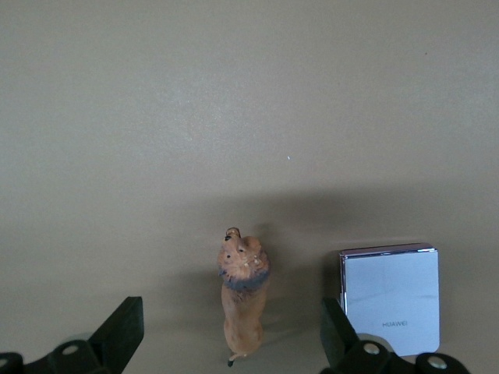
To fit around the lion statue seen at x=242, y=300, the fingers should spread 3.1 cm.
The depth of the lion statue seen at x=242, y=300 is 19.2 cm.
